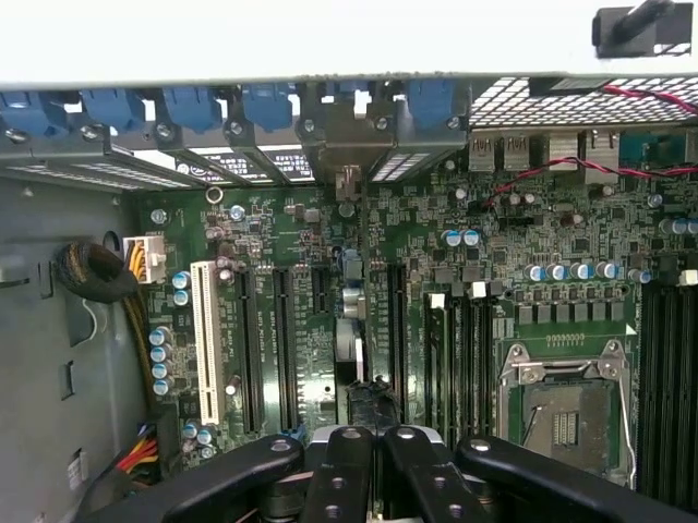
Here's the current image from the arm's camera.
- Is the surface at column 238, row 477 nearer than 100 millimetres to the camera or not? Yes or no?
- yes
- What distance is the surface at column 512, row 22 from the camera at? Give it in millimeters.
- about 80 millimetres
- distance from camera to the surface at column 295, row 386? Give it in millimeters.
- about 237 millimetres
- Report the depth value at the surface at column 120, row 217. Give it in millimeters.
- about 221 millimetres
